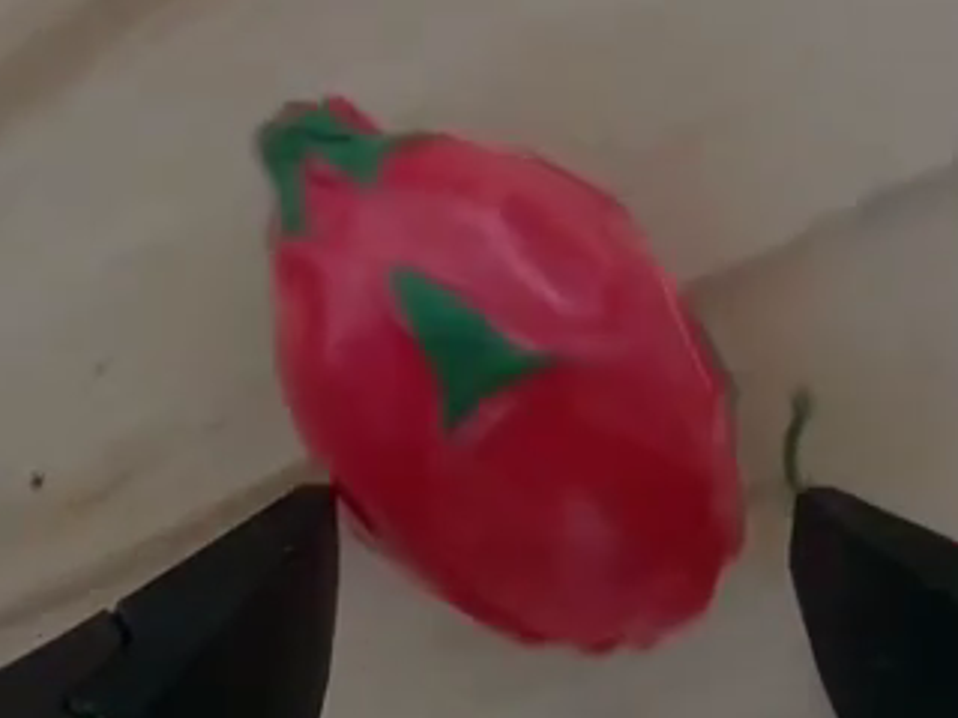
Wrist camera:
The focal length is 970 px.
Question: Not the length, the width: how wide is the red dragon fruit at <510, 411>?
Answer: That'd be about 4.7 cm.

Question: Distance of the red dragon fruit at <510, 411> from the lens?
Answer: 9.7 cm.

